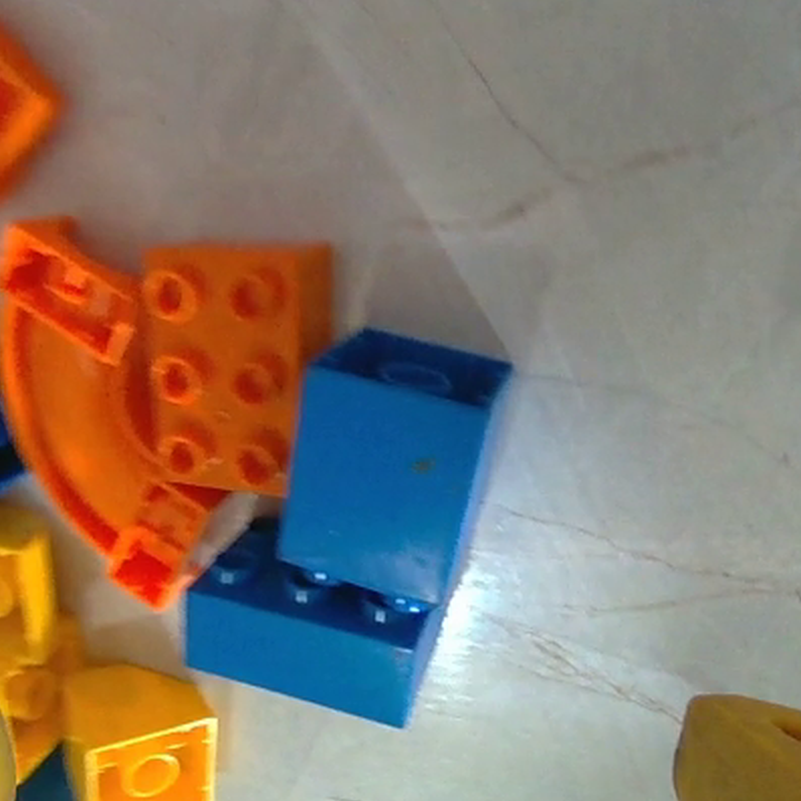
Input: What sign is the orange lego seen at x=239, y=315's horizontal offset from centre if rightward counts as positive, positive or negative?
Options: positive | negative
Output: negative
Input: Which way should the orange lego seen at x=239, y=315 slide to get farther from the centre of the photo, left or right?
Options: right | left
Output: left
